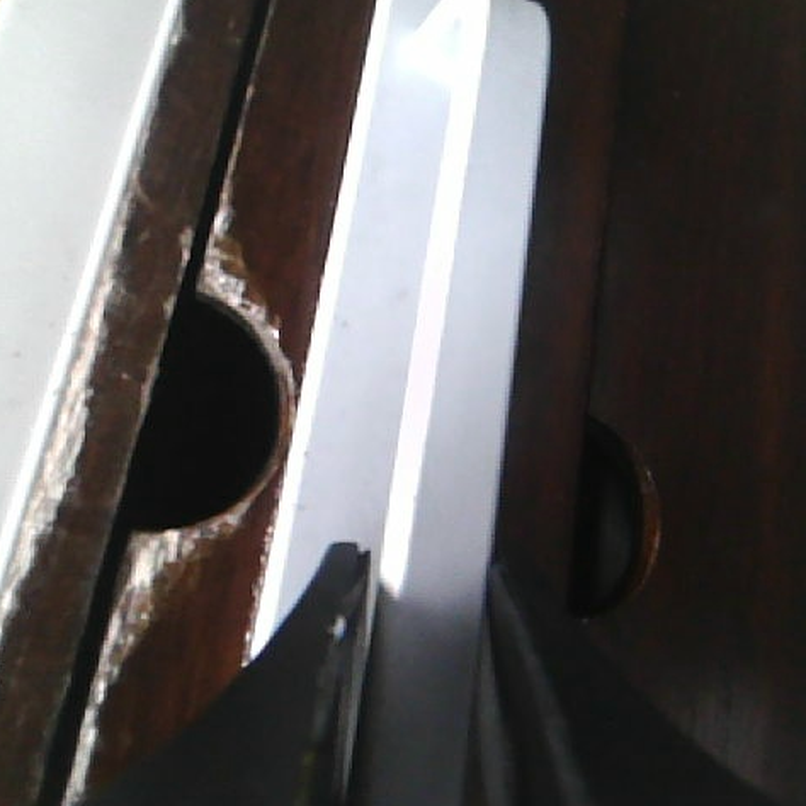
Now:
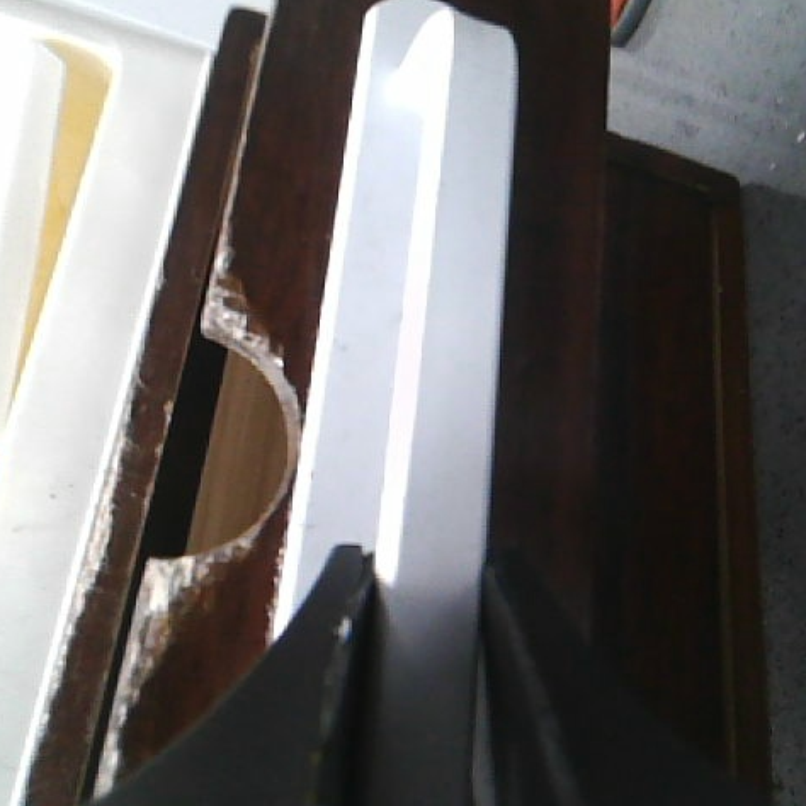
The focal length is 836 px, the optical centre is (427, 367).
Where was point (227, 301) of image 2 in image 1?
moved
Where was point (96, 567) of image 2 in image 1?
[57, 494]
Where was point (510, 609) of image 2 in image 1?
on the gripper
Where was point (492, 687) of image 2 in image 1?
on the gripper
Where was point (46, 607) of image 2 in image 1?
out of view
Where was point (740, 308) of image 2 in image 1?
out of view
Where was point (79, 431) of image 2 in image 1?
[33, 264]
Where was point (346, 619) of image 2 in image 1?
on the gripper
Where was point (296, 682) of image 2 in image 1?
on the gripper
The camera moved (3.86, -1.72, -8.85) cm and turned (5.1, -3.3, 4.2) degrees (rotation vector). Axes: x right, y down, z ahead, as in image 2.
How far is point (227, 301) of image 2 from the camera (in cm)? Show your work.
In image 1: it moved, so can't triangulate
Depth by eye ≈ 15.0 cm
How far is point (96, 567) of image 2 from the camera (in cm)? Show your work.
In image 1: (57, 494)
Lens distortion: small
With the camera's turn undone = (57, 494) rotated by (-5.1, 3.3, -4.2) degrees = (120, 593)
Parallax in y = 593 − 567 = 26 px
Pixels from centre = 593 − 367 = 226 px
Depth = (focal length × move down − pixels from centre × move ahead) / parallax = (836 × (-1.72) − 226 × (-8.85)) / 26 = (-1437.92 − (-2000.1)) / 26 = 562.18 / 26 = 21.6 cm
